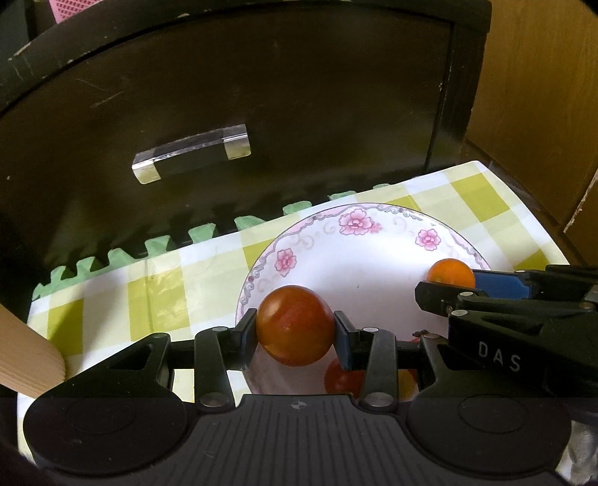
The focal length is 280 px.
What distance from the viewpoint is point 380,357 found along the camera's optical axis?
0.275 feet

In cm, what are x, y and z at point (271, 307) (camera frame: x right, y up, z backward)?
(-1.3, -2.7, -13.3)

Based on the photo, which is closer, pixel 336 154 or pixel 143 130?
pixel 143 130

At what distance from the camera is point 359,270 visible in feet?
0.684

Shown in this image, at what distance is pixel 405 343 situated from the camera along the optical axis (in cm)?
10.1

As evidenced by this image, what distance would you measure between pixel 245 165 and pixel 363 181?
0.389 feet

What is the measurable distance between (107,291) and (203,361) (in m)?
0.195

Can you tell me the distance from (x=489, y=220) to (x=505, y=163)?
0.560 metres

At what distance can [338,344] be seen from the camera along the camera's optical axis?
128mm

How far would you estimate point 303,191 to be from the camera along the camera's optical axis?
0.259m

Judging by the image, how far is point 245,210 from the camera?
0.842 feet

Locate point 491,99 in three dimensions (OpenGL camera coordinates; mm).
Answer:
(541, 427, -554)

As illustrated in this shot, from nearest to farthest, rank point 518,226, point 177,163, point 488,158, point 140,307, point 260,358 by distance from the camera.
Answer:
point 260,358
point 177,163
point 140,307
point 518,226
point 488,158

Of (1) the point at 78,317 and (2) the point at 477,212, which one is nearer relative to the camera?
(1) the point at 78,317

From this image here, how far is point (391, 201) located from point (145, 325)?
24.5 cm

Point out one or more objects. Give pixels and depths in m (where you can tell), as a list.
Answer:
- plate [358, 221]: 0.214 m
- clear handle [190, 153]
- dark cabinet [261, 112]: 0.189 m
- big reddish tomato [295, 326]: 0.126 m

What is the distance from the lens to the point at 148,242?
0.798 ft

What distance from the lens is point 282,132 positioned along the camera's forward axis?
8.15 inches
